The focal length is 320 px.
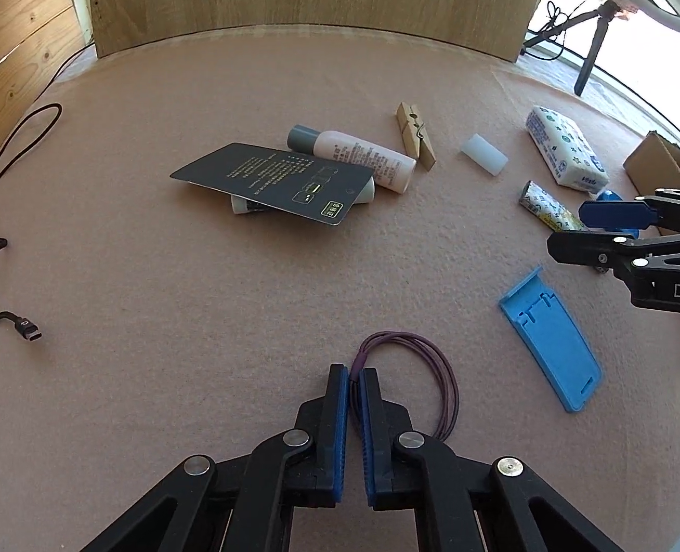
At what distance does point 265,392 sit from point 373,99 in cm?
20.9

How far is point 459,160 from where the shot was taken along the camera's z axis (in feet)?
0.630

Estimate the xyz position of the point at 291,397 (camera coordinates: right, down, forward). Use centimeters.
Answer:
(-1.9, 4.8, 12.0)

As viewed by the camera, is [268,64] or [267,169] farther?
[268,64]

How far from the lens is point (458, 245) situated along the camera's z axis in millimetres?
161

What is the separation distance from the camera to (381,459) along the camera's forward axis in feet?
0.228

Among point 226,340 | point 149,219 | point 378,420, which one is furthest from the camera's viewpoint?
point 149,219

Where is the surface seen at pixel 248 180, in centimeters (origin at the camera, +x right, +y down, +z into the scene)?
(-4.5, -4.6, 14.6)

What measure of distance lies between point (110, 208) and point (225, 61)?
17.7cm

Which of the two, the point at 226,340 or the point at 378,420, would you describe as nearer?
the point at 378,420

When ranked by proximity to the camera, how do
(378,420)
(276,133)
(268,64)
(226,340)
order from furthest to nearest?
(268,64) → (276,133) → (226,340) → (378,420)

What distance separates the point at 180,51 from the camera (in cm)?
24.4

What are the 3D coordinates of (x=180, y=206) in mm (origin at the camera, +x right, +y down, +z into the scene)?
(-86, -38, 155)

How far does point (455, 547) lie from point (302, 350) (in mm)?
99

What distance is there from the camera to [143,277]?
0.135 m

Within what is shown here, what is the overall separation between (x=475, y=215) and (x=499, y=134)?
103 millimetres

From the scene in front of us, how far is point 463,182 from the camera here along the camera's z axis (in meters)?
0.183

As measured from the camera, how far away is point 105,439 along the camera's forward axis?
0.327 ft

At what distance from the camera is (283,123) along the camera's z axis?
7.49 inches

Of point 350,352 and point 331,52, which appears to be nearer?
point 350,352

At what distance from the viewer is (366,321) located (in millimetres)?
137

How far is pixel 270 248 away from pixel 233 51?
0.234 m

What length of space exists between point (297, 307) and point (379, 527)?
10.1 centimetres
